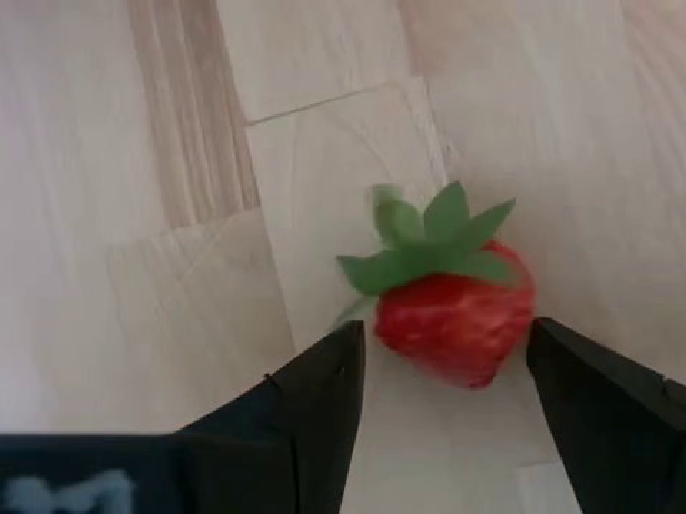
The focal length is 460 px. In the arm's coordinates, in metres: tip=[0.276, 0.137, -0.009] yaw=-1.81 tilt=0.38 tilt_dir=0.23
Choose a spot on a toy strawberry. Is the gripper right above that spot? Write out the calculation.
Toy strawberry: at (453, 310)
Where the gripper would land: (447, 337)
Error right in the image: about 0.002 m
Error up in the image: about 0.008 m
Image right, in the arm's axes = (cos(yaw), sin(yaw)) = (cos(-1.81), sin(-1.81)) = (-0.237, -0.972)
Image up, in the arm's axes = (-sin(yaw), cos(yaw)) = (0.972, -0.237)
Move = error right * image right + error up * image up = 0.002 * (-0.237, -0.972) + 0.008 * (0.972, -0.237) = (0.007, -0.004) m
New position = tip + move = (0.276, 0.137) + (0.007, -0.004) = (0.283, 0.133) m
Length of the move = sqrt(0.007^2 + (-0.004)^2) = 0.008 m
Lined up (within 0.02 m)? 0.008 < 0.02, so yes
